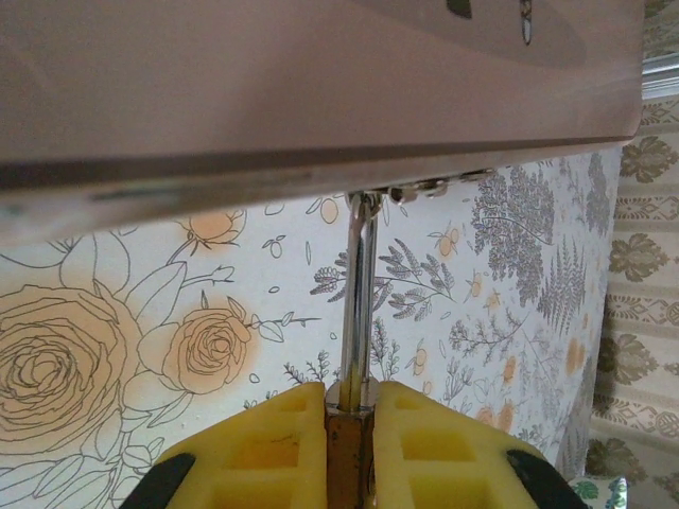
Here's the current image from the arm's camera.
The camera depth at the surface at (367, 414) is 7.6 cm.
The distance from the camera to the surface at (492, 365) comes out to 28.1 cm.
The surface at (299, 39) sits 3.9 cm from the camera.
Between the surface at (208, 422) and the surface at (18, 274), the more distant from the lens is the surface at (208, 422).
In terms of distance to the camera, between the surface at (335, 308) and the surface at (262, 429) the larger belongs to the surface at (335, 308).
